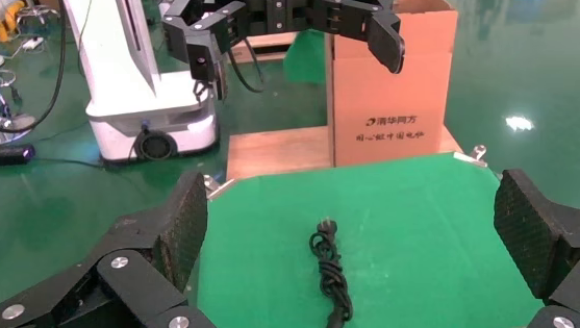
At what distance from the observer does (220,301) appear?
73.9 centimetres

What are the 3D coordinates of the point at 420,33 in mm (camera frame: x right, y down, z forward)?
(447, -446, 1522)

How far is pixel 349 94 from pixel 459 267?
1.006 m

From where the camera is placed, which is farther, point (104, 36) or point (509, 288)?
point (104, 36)

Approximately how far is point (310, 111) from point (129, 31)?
44.70 inches

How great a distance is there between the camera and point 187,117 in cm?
252.0

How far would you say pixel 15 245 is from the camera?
2212mm

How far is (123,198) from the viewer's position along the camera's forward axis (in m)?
2.419

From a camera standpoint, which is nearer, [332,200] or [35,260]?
[332,200]

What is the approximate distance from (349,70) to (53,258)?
1.568 meters

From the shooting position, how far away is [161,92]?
2.514 meters

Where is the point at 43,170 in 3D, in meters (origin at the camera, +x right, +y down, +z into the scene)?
(-1.406, 0.036, 2.701)

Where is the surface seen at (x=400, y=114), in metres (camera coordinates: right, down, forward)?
(0.423, -0.191, 1.710)

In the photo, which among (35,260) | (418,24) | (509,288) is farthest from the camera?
(35,260)

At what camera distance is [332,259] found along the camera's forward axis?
2.532ft

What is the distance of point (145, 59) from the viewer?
232.0cm

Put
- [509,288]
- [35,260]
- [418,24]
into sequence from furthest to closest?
1. [35,260]
2. [418,24]
3. [509,288]

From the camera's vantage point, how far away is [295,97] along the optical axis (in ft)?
9.939

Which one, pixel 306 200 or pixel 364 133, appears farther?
pixel 364 133

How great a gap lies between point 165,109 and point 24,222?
2.895 feet

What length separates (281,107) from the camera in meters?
2.929

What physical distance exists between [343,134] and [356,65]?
11.39 inches

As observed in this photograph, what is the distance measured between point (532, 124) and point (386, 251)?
6.230 feet
